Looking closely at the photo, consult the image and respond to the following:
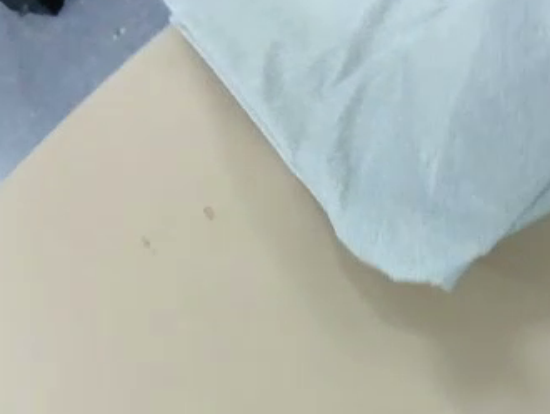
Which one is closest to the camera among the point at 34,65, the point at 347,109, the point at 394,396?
the point at 394,396

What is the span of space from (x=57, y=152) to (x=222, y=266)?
0.693ft

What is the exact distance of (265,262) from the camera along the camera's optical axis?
44.4cm

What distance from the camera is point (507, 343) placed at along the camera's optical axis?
1.226 ft

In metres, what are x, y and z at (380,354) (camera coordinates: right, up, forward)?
(0.072, -0.099, 0.397)

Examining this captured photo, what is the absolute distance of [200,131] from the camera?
50.1cm

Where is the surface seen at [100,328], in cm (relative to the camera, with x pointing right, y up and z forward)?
(-14.2, -9.6, 47.0)

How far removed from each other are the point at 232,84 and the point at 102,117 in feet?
0.422

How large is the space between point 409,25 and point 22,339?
42.2 cm

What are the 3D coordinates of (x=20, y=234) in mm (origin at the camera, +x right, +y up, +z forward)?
(-236, -21, 527)

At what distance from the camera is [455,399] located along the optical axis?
0.372m

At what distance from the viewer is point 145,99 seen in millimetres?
530

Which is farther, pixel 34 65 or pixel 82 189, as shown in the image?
pixel 34 65

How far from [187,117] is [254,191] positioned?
0.097m

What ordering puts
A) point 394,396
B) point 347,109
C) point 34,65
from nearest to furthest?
point 394,396 → point 347,109 → point 34,65

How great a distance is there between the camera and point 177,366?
0.439m

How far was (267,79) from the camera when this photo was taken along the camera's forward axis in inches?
19.57

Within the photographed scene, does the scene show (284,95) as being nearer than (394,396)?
No

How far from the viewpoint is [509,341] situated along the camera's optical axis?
373mm

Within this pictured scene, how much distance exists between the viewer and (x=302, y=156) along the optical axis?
45.7cm

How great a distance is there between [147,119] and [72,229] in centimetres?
11.7

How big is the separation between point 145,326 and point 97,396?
0.071 metres

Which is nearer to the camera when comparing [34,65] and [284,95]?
[284,95]
